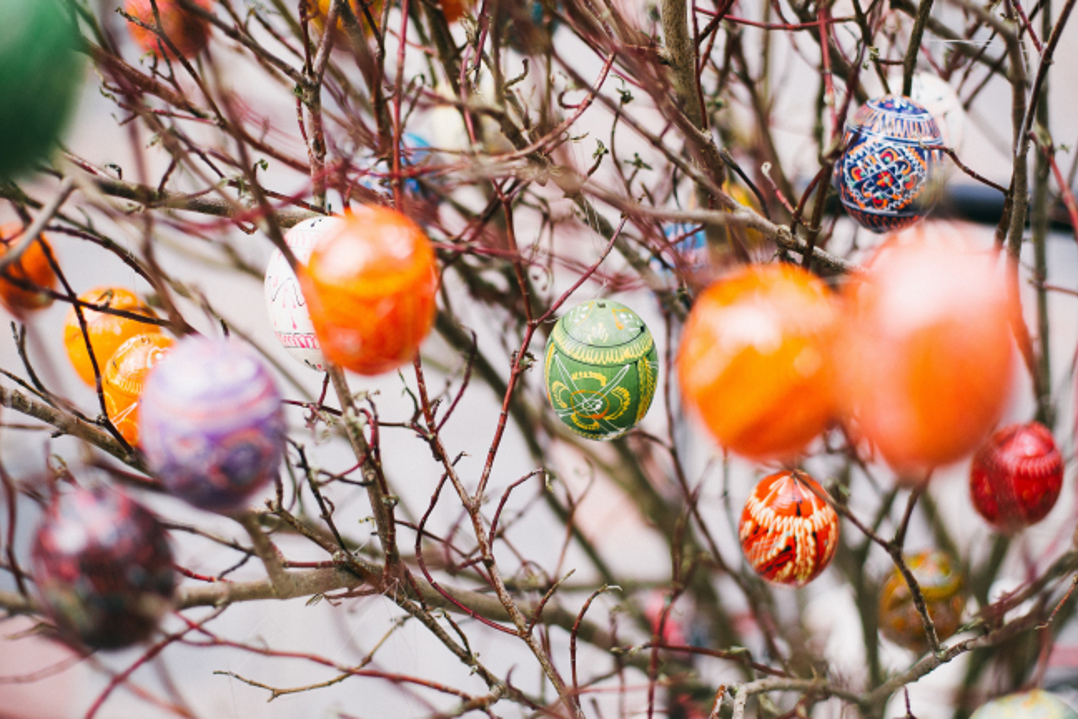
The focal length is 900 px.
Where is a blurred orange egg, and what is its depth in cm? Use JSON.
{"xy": [927, 353], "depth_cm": 24.1}
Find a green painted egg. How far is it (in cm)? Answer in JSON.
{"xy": [601, 368], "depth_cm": 37.4}
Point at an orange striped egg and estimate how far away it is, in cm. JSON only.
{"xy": [789, 530], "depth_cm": 40.3}
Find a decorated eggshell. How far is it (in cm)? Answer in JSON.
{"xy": [212, 423], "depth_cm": 26.5}
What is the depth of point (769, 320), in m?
0.27
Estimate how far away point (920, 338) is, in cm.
24.1
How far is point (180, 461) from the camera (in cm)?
26.5
